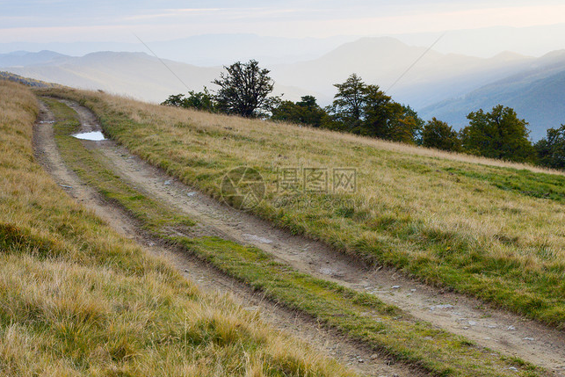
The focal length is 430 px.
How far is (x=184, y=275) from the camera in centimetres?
909

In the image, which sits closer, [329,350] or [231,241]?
[329,350]

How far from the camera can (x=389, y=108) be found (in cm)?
5450

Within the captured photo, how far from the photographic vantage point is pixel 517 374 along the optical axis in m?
5.78

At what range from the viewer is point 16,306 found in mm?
5233

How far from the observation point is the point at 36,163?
1688 cm

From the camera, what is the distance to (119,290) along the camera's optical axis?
6.42 meters

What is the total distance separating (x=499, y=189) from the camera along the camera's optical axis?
19841 millimetres

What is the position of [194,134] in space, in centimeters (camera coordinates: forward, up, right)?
(2583, 329, -528)

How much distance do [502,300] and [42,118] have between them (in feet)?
100

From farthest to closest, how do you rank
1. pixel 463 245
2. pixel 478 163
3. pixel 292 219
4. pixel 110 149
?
1. pixel 478 163
2. pixel 110 149
3. pixel 292 219
4. pixel 463 245

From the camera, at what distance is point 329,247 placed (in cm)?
1088

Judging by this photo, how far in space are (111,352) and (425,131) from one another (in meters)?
62.5

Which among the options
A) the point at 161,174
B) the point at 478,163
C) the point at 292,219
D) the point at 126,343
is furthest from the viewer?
the point at 478,163

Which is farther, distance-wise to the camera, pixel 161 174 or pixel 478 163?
pixel 478 163

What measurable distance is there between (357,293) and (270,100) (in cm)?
4859

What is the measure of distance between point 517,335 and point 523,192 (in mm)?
15314

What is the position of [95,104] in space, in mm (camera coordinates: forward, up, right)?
(35512, 6970, -15435)

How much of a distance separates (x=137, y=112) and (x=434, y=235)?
25.5 metres

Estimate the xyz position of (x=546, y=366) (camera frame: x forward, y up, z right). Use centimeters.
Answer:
(604, -254, 378)

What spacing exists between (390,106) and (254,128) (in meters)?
28.2

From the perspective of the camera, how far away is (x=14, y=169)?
1434 centimetres
